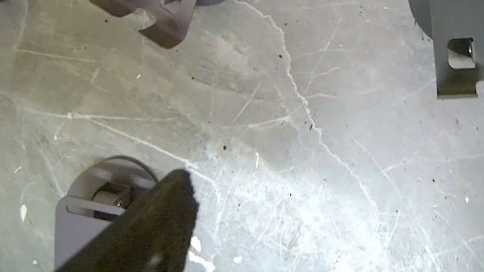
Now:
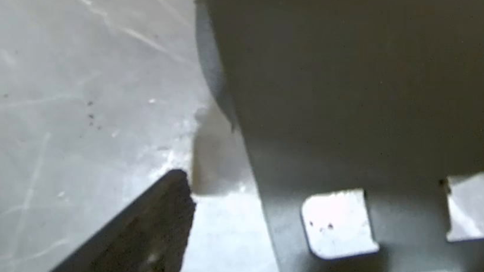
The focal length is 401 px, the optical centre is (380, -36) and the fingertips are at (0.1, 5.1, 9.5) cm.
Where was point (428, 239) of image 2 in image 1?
out of view
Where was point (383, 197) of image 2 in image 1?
[479, 44]
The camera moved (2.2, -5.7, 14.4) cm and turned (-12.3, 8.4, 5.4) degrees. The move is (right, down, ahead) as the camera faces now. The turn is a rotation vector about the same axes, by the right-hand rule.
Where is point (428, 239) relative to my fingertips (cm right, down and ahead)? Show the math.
Same point in image 1: out of view, so can't triangulate
Estimated depth ≈ 8.6 cm
Right of the camera ≈ 1.0 cm
Down from the camera ≈ 5.5 cm
From the fingertips = (right, down, depth) - fingertips = (1.0, 5.5, 8.6) - (0.1, 5.1, 9.5) = (0.9, 0.4, -0.9) cm
Is that point where the fingertips would close? yes
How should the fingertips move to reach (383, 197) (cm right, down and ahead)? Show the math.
Same point in image 1: (479, 44)
Lens distortion: small
Without the rotation = (479, 44) rotated by (12.3, -8.4, -5.4) degrees = (420, -51)
Disparity in y = -51 - 197 = -248 px
Pixels from centre = -51 - (-36) = -15 px
Depth = (focal length * move down - pixels from centre * move ahead) / disparity = (401 * (-5.7) - (-15) * 14.4) / (-248) = (-2285.7 - (-216)) / (-248) = -2069.7 / (-248) = 8.3 cm
Right of the camera ≈ 0.1 cm
Down from the camera ≈ 4.5 cm
From the fingertips = (right, down, depth) - fingertips = (0.1, 4.5, 8.3) - (0.1, 5.1, 9.5) = (0.0, -0.6, -1.2) cm
Is that point where the fingertips would close? maybe
